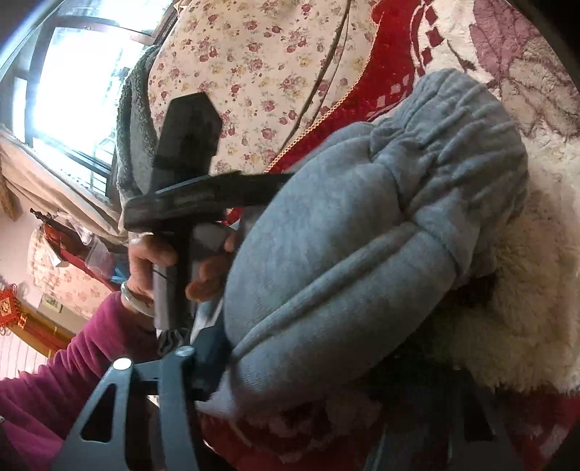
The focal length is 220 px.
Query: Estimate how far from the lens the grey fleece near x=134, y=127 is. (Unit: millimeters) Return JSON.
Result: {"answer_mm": 495}
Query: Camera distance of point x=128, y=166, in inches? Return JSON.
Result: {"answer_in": 23.3}
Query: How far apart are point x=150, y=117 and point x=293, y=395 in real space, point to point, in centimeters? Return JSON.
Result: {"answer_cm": 74.0}
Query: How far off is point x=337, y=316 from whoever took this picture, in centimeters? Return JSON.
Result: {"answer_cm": 6.6}
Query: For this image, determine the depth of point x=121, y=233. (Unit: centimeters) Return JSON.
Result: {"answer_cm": 98.0}
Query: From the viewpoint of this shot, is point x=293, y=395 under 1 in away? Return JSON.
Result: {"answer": false}
